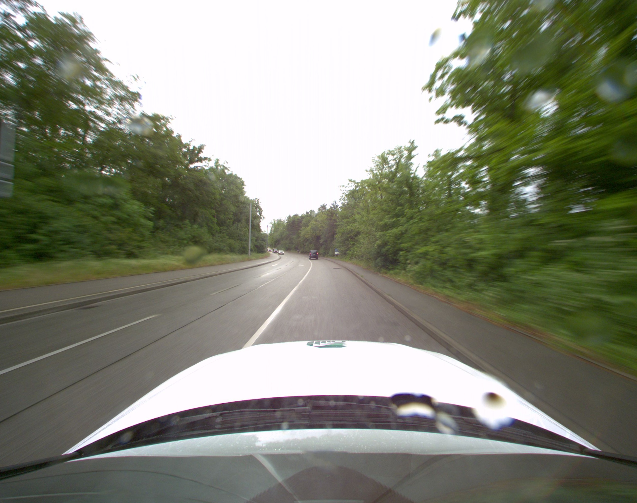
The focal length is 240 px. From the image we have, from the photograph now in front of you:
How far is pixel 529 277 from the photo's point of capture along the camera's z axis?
4254mm

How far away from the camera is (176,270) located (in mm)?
16186

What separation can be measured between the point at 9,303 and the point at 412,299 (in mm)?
10746

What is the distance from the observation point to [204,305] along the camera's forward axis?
692 cm

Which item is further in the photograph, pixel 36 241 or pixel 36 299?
pixel 36 241

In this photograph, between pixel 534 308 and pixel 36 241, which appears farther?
pixel 36 241

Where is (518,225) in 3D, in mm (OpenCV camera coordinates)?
(5499, -684, 6707)

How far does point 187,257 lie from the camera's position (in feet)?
67.9

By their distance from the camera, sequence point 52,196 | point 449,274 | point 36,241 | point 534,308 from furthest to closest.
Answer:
1. point 52,196
2. point 36,241
3. point 449,274
4. point 534,308

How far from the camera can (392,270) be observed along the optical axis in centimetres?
1386

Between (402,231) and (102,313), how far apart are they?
46.0 feet

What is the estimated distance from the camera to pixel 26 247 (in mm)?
9568

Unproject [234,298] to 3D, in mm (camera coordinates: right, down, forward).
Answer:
(-2947, 1592, 7917)

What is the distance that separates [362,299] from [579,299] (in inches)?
190

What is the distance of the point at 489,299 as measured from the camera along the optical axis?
554cm

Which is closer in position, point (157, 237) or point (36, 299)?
point (36, 299)

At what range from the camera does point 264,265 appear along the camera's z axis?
2746 centimetres

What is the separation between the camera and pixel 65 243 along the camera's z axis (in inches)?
431

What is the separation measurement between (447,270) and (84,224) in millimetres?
16740

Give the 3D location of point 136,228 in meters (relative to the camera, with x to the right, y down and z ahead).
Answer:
(-13.55, -1.58, 17.33)

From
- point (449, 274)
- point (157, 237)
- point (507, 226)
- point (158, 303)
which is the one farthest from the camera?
point (157, 237)

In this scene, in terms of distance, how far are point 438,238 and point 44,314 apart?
12865mm

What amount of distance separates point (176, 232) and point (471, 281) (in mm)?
25007
